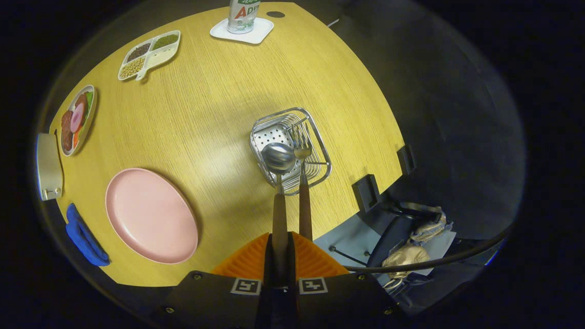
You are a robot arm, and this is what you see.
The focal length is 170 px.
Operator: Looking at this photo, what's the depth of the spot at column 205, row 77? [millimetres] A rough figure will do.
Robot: 253 mm.
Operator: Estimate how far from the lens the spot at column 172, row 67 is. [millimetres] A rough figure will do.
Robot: 226 mm.
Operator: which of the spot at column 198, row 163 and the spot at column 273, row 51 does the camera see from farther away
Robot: The spot at column 273, row 51.
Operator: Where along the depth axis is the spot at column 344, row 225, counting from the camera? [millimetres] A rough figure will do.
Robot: 1235 mm.
